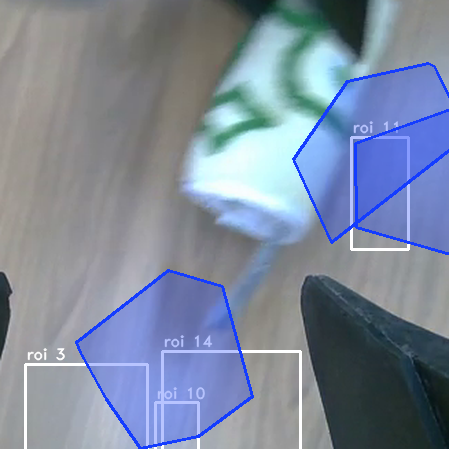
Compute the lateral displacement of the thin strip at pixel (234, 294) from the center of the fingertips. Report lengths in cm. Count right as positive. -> +3.7
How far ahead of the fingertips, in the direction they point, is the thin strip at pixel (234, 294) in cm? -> 6.8
